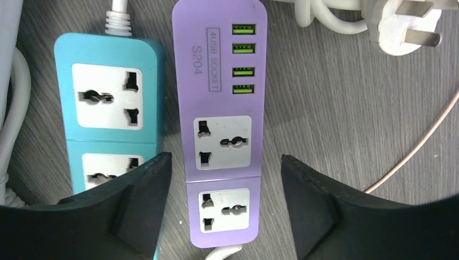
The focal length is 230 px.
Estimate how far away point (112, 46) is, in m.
0.115
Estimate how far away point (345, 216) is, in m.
0.068
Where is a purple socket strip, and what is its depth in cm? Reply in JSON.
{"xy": [204, 18], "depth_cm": 11.4}
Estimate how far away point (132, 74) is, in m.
0.120
